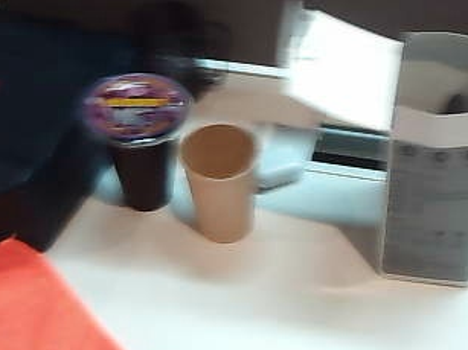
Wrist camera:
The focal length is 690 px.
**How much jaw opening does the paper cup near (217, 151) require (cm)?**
5.7 cm

